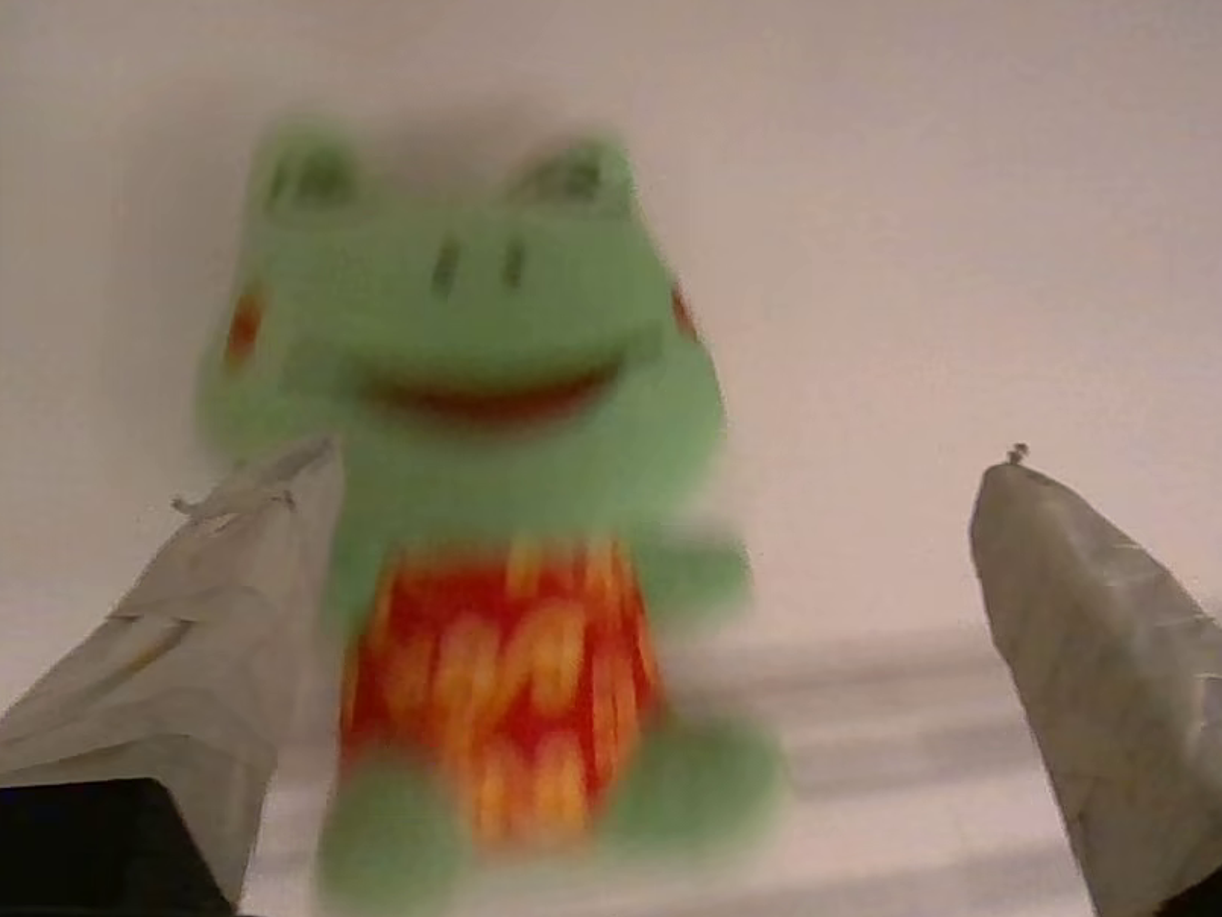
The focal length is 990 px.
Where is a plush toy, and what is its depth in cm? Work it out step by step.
Pixel: (457, 331)
Opposite edges: (412, 197), (564, 849)
Span in pixels = √((564 − 412)² + (849 − 197)²) = 669 px
Physical span ≈ 15.0 cm
Depth = focal length × physical span / span in pixels = 990 × 15.0 / 669 = 22.2 cm
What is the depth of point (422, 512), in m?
0.216
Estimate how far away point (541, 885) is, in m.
0.272
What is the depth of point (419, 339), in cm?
21.7
